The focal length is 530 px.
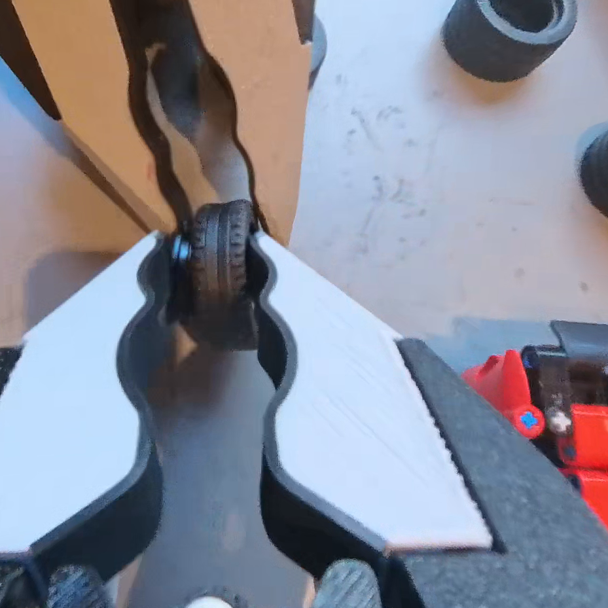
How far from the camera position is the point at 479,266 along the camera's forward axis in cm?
20.8

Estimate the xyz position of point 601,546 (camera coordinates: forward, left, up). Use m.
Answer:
(0.071, -0.034, -0.029)

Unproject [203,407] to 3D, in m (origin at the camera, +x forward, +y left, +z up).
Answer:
(0.169, 0.034, -0.033)

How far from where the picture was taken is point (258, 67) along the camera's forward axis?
134 millimetres

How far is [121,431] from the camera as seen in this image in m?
0.075

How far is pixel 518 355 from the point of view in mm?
152

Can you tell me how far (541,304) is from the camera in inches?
8.26

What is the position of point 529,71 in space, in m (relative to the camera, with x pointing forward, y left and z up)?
(0.229, -0.088, 0.094)

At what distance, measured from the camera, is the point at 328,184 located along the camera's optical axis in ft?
0.659

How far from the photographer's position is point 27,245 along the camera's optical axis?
16.7 cm

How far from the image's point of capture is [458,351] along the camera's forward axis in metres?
0.197

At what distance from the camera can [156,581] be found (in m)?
0.153
